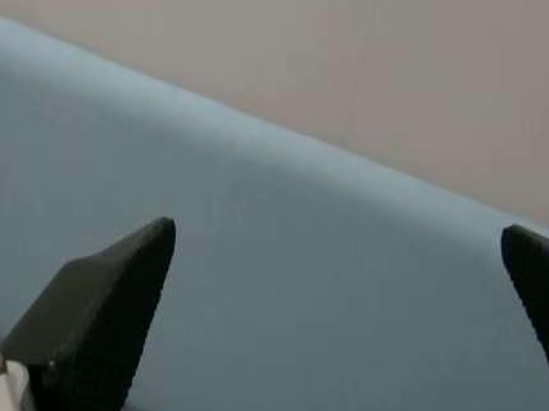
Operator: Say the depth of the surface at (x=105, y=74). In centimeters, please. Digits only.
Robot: 65.3
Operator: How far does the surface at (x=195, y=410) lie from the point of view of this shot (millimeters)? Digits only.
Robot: 650
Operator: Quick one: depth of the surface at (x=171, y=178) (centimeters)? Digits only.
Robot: 62.0
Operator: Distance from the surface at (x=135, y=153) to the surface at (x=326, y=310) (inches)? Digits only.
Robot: 13.0
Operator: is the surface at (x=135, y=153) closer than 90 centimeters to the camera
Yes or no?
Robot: yes
